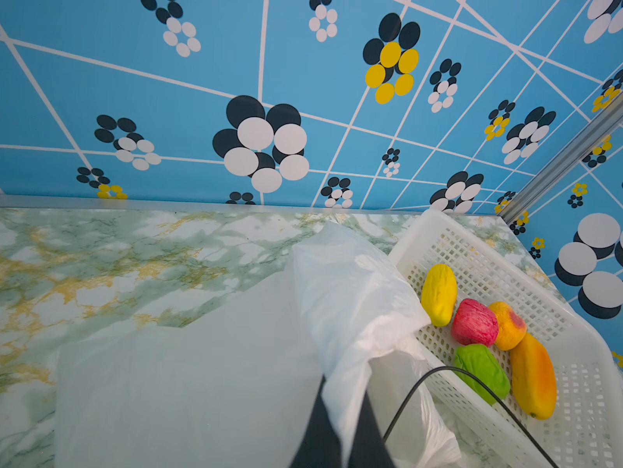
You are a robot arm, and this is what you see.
Depth check: is the spot at pixel (564, 344) in front of the spot at pixel (68, 425) from the camera's point of view?

No.

In this picture, how far from the camera is the spot at pixel (477, 382)?

33.7 centimetres.

Judging by depth only, is the spot at pixel (142, 155) nearer to the viewer than the spot at pixel (492, 163)?

Yes.

